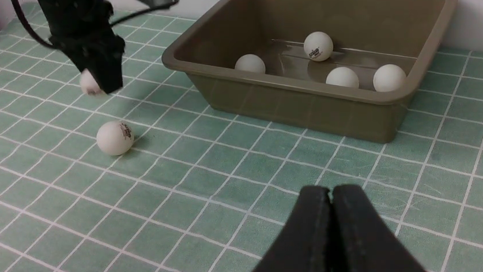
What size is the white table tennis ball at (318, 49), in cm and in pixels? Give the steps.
Real size ≈ 4.0 cm
Opposite edges: (318, 32), (318, 61)
Size in the image = 61 - 32 = 29 px
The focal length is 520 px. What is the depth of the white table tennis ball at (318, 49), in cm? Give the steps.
Depth = focal length × real size / size in the image = 520 × 4.0 / 29 = 71.7 cm
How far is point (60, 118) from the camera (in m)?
0.708
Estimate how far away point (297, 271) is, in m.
0.080
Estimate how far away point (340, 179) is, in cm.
54.7
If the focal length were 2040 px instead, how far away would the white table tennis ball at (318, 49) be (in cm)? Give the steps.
Depth = focal length × real size / size in the image = 2040 × 4.0 / 29 = 281.4 cm
